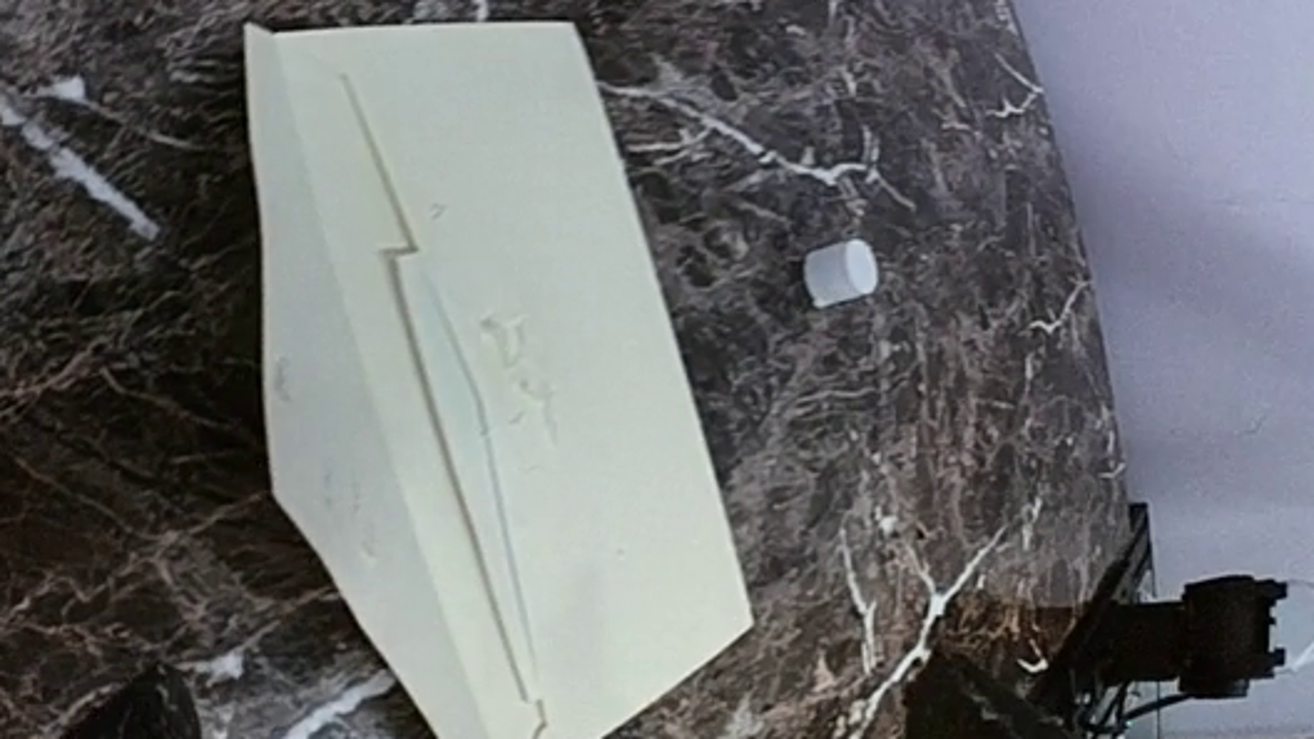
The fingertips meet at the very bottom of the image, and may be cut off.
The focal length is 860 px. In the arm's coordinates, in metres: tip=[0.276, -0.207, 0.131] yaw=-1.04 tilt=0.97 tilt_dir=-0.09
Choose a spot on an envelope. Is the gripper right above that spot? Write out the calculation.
Envelope: pixel (493, 466)
Going straight down, the gripper lands at: (236, 626)
Offset right in the picture ≈ 0.070 m
Offset up in the picture ≈ 0.042 m
Picture right, in the arm's axes = (cos(yaw), sin(yaw)) = (cos(-1.04), sin(-1.04)) = (0.506, -0.862)
Picture up, in the arm's axes = (-sin(yaw), cos(yaw)) = (0.862, 0.506)
Move = offset right × picture right + offset up × picture up = 0.070 × (0.506, -0.862) + 0.042 × (0.862, 0.506) = (0.072, -0.039) m
Goal = tip + move = (0.276, -0.207) + (0.072, -0.039) = (0.348, -0.246) m
Length of the move = √(0.072² + (-0.039)²) = 0.082 m
Lined up (within 0.02 m)? 0.082 ≥ 0.02, so no
